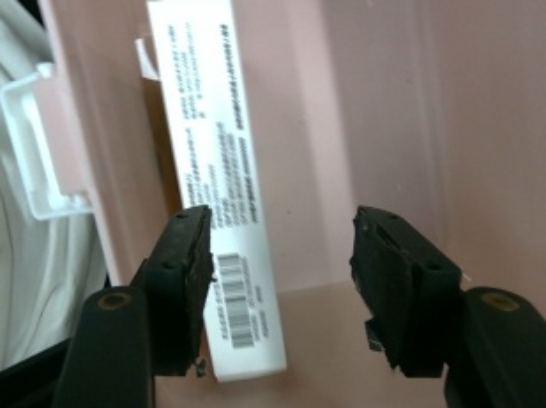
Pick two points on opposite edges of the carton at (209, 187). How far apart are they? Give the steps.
Real size ~ 2.8 cm
Opposite edges: (181, 193), (259, 178)
Size in pixels = sqrt((259 - 181)**2 + (193 - 178)**2) = 79 px
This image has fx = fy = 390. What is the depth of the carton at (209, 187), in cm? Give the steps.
Depth = focal length * real size / size in pixels = 390 * 2.8 / 79 = 13.8 cm
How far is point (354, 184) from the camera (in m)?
0.229
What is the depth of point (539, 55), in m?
0.136
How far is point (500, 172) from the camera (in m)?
0.168
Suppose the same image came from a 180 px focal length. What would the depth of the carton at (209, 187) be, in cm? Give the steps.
Depth = focal length * real size / size in pixels = 180 * 2.8 / 79 = 6.4 cm
